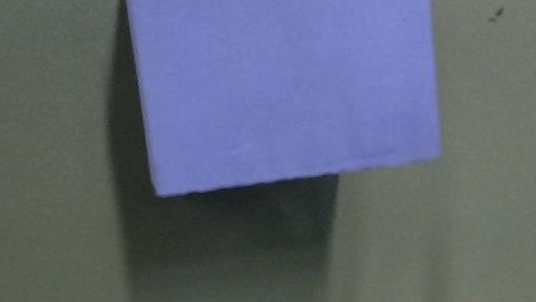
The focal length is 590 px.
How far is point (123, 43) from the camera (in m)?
0.17
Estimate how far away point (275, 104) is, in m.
0.12
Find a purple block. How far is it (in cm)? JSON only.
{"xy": [282, 25], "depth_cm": 11.7}
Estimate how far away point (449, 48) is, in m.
0.18
